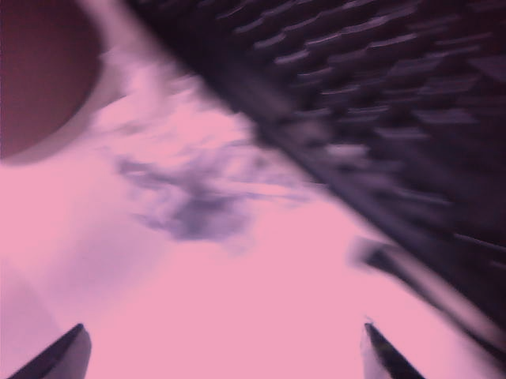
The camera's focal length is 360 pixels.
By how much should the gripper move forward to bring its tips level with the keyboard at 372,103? About 12.9 cm.
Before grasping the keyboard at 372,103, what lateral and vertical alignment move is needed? Right 6.8 cm; up 1.9 cm.
